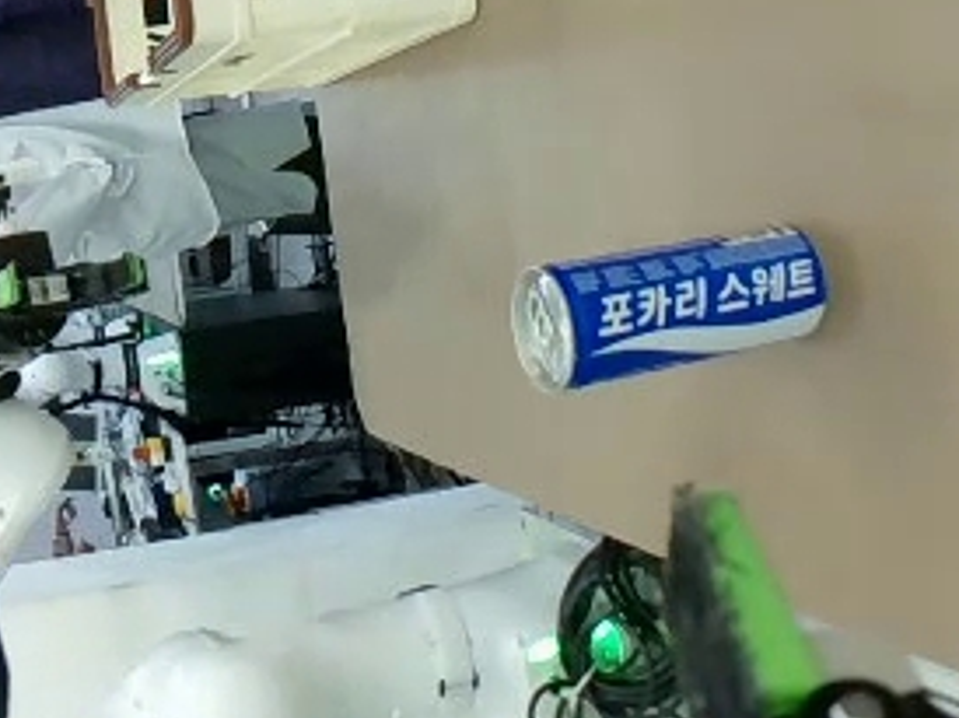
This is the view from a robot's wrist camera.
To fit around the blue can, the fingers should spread 1.9 inches.
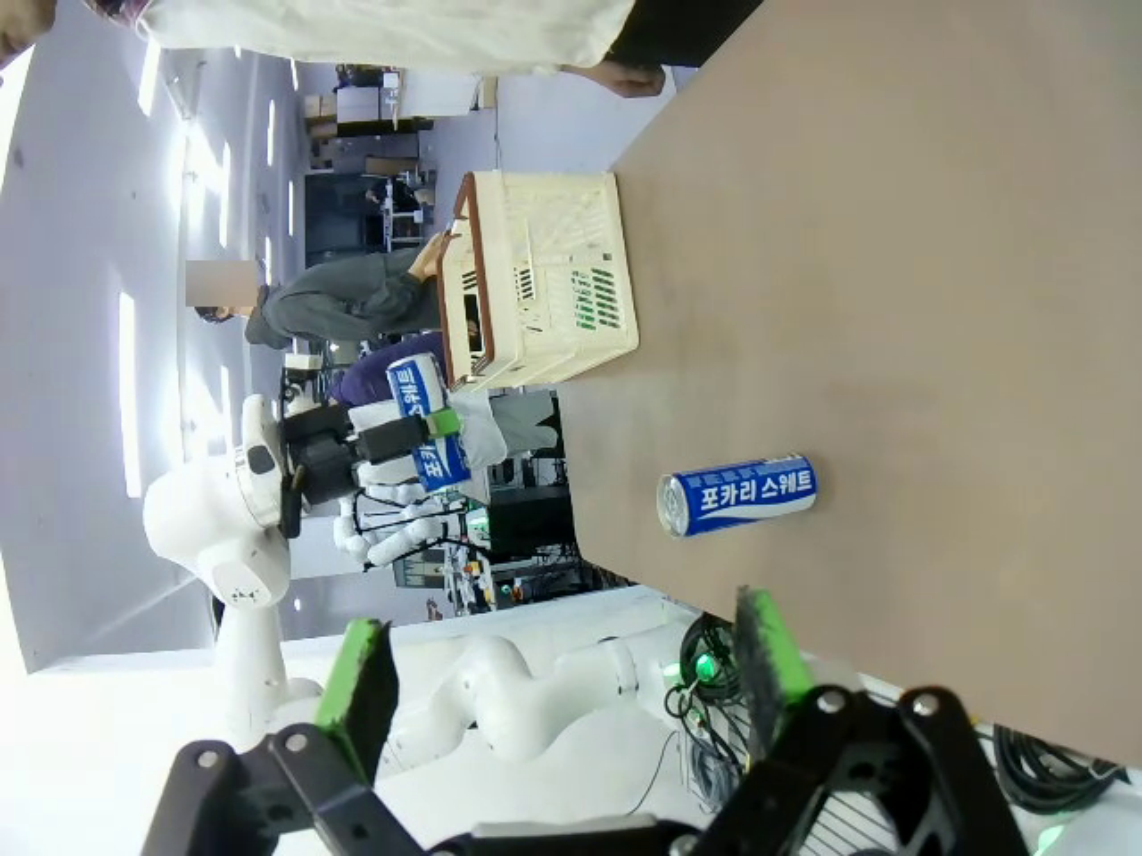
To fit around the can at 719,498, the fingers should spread 1.9 inches.
